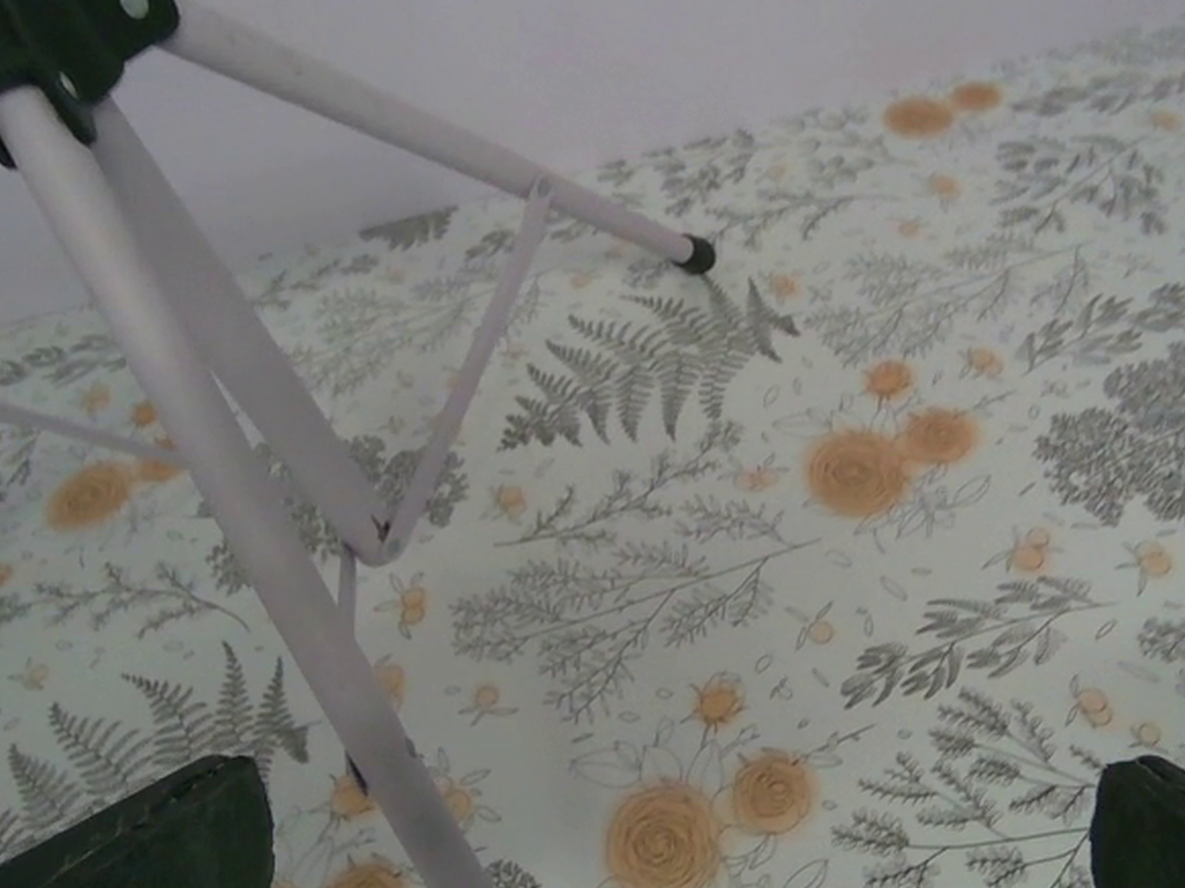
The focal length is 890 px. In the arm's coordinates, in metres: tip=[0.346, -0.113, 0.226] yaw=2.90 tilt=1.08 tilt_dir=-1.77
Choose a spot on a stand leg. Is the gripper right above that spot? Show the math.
Stand leg: at (55, 161)
Going straight down, the gripper lands: below the image
Error right in the image ≈ -0.117 m
Error up in the image ≈ 0.119 m
Image right, in the arm's axes = (cos(yaw), sin(yaw)) = (cos(2.90), sin(2.90)) = (-0.971, 0.239)
Image up, in the arm's axes = (-sin(yaw), cos(yaw)) = (-0.239, -0.971)
Move = error right · image right + error up · image up = -0.117 · (-0.971, 0.239) + 0.119 · (-0.239, -0.971) = (0.085, -0.144) m
Target = tip + move = (0.346, -0.113) + (0.085, -0.144) = (0.431, -0.257) m
Length of the move = √(0.085² + (-0.144)²) = 0.167 m
Lined up (within 0.02 m)? 0.167 ≥ 0.02, so no
